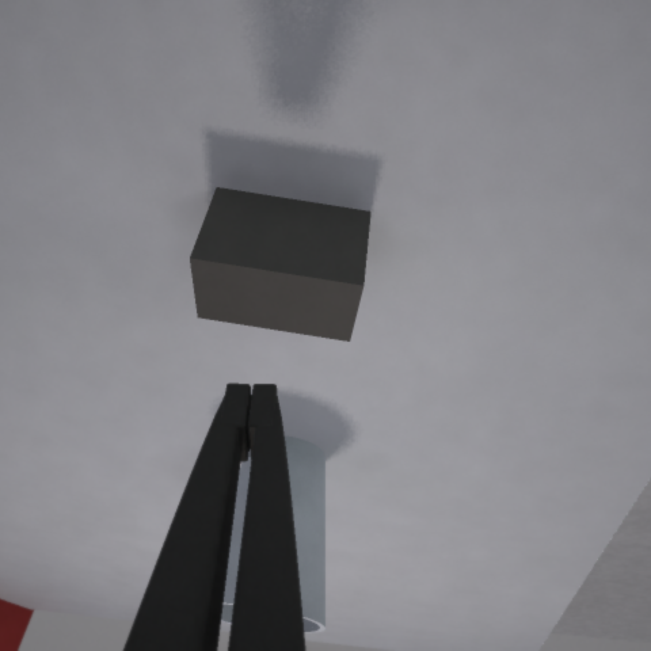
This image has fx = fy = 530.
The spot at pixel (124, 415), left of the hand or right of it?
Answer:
left
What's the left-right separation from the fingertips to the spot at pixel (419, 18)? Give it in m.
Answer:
0.044 m to the right
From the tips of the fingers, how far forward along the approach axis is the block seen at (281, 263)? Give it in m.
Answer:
0.040 m
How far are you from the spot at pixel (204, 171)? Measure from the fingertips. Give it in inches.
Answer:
3.3 in
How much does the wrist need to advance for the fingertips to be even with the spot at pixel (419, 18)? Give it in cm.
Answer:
5.1 cm
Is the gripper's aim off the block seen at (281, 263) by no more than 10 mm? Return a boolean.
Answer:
false
